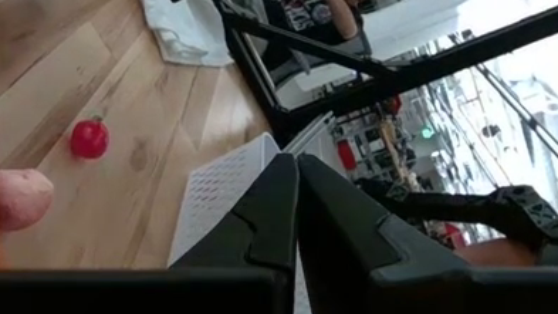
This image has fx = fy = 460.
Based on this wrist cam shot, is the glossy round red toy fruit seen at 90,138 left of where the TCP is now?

Yes

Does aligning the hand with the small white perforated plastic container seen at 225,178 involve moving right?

No

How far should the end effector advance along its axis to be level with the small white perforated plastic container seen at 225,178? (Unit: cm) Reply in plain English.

Ignoring sideways offset, the small white perforated plastic container seen at 225,178 is ahead of the fingertips along the approach axis by 26.4 cm.

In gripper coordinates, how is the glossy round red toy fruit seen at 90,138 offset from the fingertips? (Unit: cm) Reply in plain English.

The fingertips will meet the glossy round red toy fruit seen at 90,138 after a gripper-frame move of 12.4 cm left, 7.2 cm down and 17.7 cm forward.

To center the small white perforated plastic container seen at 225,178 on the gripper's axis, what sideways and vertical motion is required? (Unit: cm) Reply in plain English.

To line the gripper up with the small white perforated plastic container seen at 225,178 in its own frame, it should move 4.4 cm left and 15.1 cm down.

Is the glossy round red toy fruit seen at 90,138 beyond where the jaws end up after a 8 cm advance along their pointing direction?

Yes

